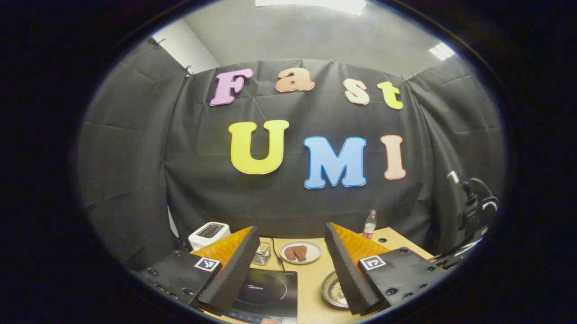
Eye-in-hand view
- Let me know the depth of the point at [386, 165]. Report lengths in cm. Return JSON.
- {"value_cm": 78.9}
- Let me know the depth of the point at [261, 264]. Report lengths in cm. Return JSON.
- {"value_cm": 49.6}
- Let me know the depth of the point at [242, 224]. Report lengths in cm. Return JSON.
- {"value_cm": 80.5}
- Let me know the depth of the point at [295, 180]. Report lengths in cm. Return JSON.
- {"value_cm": 79.7}
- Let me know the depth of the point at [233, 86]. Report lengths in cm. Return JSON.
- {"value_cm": 83.6}
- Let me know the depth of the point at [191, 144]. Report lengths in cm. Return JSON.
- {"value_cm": 77.9}
